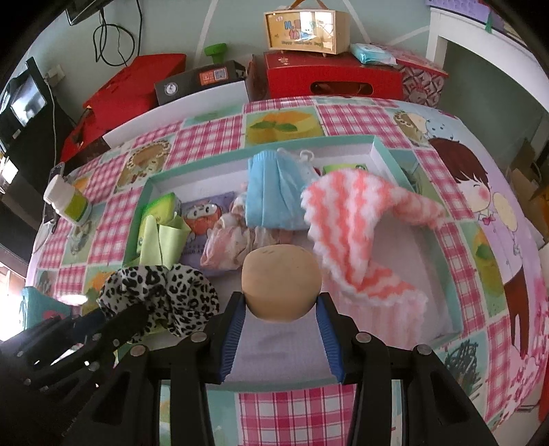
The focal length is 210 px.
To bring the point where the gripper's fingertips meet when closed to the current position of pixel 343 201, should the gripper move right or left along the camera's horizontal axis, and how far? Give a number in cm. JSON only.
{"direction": "right", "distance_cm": 4.2}

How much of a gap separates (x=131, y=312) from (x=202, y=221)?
0.106 metres

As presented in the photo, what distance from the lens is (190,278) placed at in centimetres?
13.5

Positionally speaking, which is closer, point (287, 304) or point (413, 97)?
point (287, 304)

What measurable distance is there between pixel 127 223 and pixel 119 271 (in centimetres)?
15.6

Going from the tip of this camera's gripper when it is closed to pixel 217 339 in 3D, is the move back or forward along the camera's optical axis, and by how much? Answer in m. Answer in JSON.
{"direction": "back", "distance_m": 0.052}

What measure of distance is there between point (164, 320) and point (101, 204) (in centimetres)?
29.7

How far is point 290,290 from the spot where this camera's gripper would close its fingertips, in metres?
0.020

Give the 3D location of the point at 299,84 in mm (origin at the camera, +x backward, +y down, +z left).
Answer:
(-357, -337, -46)

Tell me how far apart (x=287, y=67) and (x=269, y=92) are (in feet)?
0.239

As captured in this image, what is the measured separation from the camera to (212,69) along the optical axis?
0.305 meters

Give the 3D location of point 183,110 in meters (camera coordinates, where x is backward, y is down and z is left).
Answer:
(-0.355, -0.282, 0.202)

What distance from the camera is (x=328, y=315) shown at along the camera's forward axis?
9.5 centimetres

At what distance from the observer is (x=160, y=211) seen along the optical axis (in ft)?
0.638

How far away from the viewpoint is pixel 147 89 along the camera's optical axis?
310 millimetres

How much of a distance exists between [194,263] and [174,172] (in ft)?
0.426

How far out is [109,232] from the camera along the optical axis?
23.4 cm

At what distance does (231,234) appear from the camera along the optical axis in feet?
0.526

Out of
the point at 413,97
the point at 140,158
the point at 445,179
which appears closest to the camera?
the point at 445,179

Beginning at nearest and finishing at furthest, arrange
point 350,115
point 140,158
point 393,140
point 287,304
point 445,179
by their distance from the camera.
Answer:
point 287,304 < point 445,179 < point 393,140 < point 350,115 < point 140,158

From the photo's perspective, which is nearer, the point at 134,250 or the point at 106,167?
the point at 134,250

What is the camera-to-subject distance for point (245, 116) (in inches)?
11.82

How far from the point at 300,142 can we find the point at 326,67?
0.299 metres

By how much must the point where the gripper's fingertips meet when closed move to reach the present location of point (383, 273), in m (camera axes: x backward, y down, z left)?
(-0.009, -0.014, -0.076)

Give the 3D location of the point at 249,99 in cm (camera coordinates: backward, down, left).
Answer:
(-36.3, -29.5, 6.0)

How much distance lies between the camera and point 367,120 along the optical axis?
0.269m

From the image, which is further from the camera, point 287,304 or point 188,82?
point 188,82
